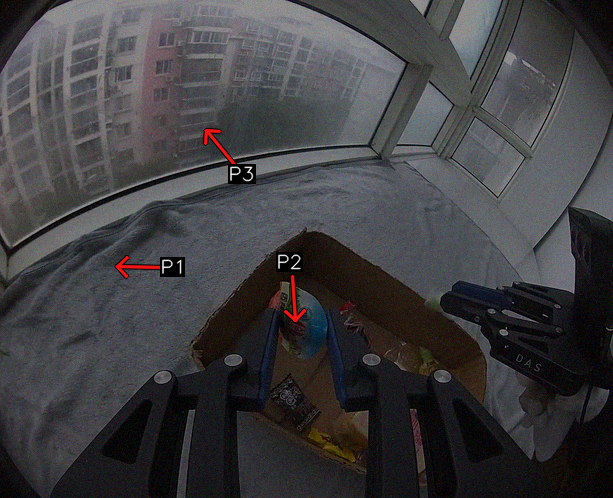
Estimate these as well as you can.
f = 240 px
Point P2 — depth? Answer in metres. 0.112 metres
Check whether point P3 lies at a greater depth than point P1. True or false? true
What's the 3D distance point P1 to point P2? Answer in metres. 0.229 metres
